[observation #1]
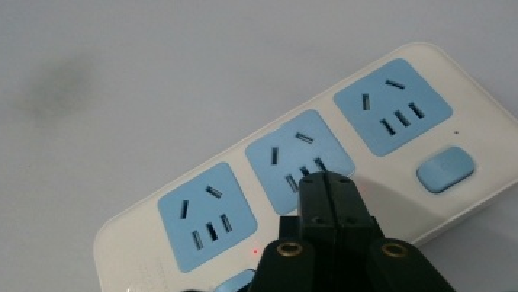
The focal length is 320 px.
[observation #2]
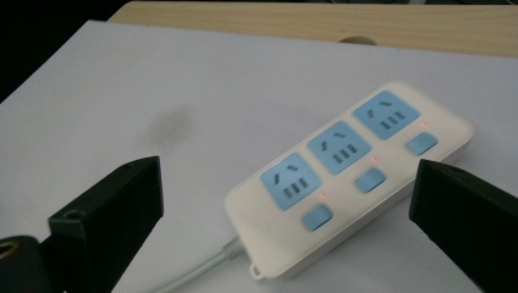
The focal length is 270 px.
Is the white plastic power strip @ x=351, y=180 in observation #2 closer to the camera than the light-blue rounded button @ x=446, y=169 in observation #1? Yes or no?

no

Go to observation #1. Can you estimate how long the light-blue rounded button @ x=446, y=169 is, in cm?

1.9 cm

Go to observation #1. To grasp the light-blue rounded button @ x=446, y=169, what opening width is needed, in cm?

1.2 cm

